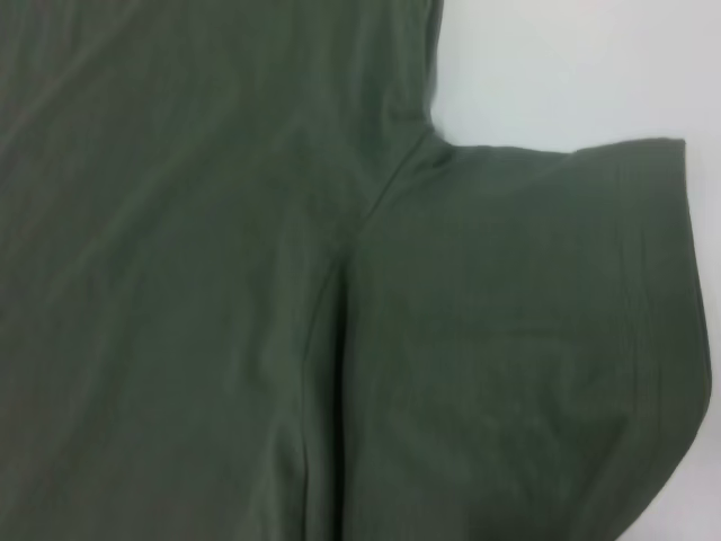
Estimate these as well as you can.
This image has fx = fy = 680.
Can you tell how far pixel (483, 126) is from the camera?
It's about 269 mm away.
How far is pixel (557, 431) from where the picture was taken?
Depth: 223 mm.
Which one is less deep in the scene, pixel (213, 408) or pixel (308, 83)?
Pixel (213, 408), by the look of it.
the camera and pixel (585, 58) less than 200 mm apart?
no
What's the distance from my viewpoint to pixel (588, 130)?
About 256 mm from the camera.
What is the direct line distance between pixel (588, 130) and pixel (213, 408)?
Straight line: 176 mm.
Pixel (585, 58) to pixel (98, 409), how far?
approx 239 mm
